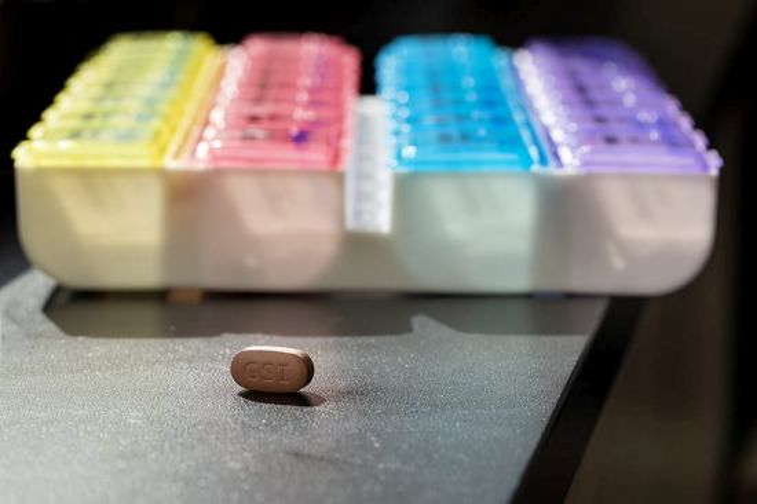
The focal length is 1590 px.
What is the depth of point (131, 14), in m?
0.478
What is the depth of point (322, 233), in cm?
37.1
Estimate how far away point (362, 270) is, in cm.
37.6
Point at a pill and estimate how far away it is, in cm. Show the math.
Location: (271, 369)
Endpoints: (231, 368), (313, 371)
Apparent size = sqrt((313 - 231)^2 + (371 - 368)^2) = 82 px
Actual size: about 1.7 cm
Depth = focal length * actual size / apparent size = 1590 * 1.7 / 82 = 33.0 cm
